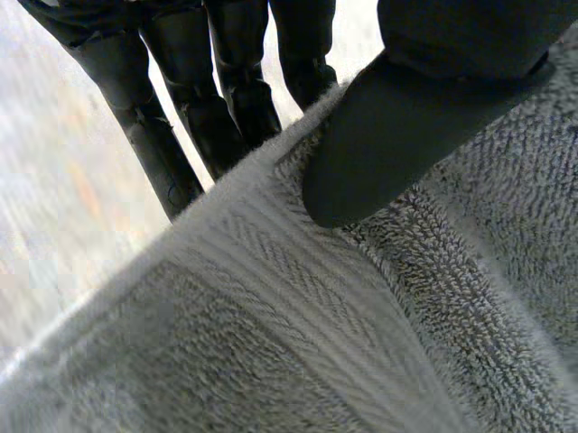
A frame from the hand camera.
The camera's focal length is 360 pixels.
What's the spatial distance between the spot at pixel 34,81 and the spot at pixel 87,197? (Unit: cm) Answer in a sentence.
The spot at pixel 34,81 and the spot at pixel 87,197 sit about 22.0 centimetres from each other.

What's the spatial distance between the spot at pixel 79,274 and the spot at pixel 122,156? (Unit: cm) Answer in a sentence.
The spot at pixel 79,274 and the spot at pixel 122,156 sit about 20.6 centimetres from each other.

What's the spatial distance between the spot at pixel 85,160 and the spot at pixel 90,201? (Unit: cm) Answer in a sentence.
The spot at pixel 85,160 and the spot at pixel 90,201 sit about 7.2 centimetres from each other.

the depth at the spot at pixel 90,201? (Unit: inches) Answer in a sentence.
The spot at pixel 90,201 lies at roughly 22.9 inches from the camera.

